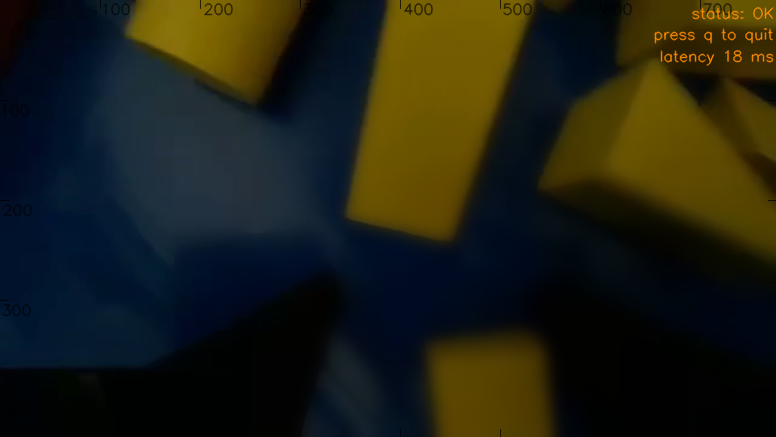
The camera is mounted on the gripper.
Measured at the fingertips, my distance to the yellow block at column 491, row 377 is 3 centimetres.
